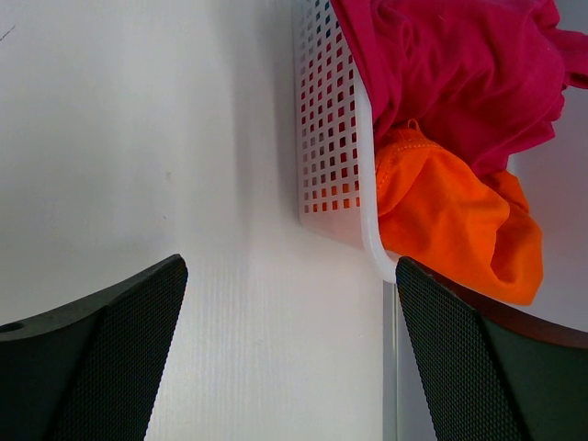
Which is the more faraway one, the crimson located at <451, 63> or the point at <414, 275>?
The crimson located at <451, 63>.
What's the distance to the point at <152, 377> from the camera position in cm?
12cm.
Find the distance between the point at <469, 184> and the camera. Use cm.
26cm.
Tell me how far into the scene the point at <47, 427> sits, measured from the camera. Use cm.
7cm.
